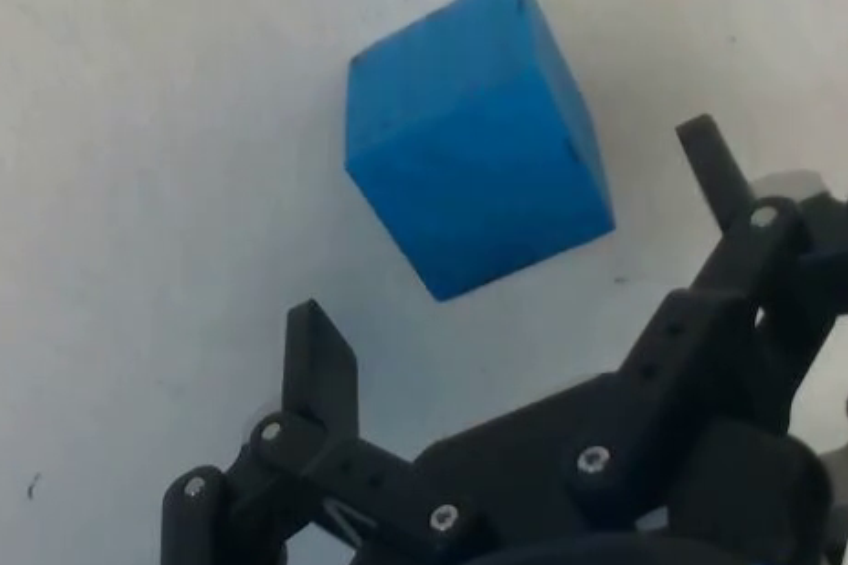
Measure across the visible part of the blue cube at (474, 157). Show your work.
True span ~ 6.7 cm
Edge pixels: (413, 25), (526, 266)
Span in the image = sqrt((526 - 413)**2 + (266 - 25)**2) = 266 px
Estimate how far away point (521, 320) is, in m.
0.350
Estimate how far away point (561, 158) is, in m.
0.250
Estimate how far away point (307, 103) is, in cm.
29.8
